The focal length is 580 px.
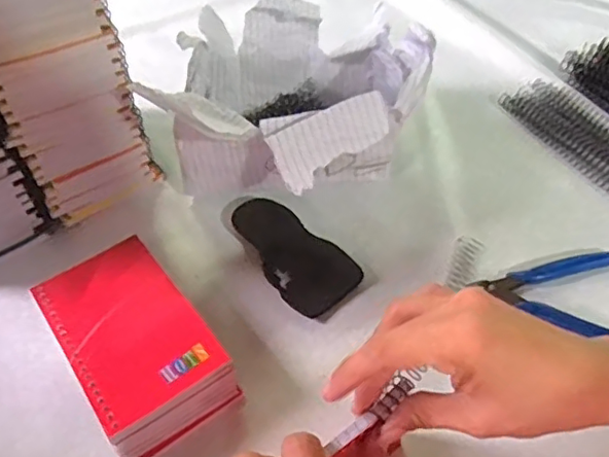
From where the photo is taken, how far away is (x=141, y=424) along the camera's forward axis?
349 mm

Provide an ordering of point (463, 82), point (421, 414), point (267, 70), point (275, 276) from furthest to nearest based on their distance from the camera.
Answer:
1. point (463, 82)
2. point (267, 70)
3. point (275, 276)
4. point (421, 414)

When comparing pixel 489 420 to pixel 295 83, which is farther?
pixel 295 83

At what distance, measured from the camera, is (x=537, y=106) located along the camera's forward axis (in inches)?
22.60

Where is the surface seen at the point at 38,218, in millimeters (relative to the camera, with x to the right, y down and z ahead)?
(-217, -8, 482)

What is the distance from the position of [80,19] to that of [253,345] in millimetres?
254

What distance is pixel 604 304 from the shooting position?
0.431m

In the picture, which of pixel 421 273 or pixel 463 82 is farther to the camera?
pixel 463 82

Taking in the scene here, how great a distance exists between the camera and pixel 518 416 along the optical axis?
27.0 cm

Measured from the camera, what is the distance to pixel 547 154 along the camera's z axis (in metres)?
0.535

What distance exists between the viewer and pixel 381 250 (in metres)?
0.475

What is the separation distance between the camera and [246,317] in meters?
0.443

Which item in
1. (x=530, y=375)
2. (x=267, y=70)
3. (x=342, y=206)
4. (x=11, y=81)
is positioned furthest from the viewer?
(x=267, y=70)

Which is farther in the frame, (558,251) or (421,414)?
(558,251)

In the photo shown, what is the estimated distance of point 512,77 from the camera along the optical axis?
614 mm

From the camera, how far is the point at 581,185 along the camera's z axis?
1.669 feet

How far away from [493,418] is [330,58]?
37.5cm

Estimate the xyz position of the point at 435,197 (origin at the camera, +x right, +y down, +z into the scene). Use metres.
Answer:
(0.116, -0.028, 0.513)

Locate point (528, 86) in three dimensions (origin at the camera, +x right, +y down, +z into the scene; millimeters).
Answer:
(230, -145, 591)

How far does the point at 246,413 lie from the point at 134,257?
135 millimetres

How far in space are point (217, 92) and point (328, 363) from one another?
0.922ft

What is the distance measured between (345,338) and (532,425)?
174 mm

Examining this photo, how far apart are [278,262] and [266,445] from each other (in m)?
0.137
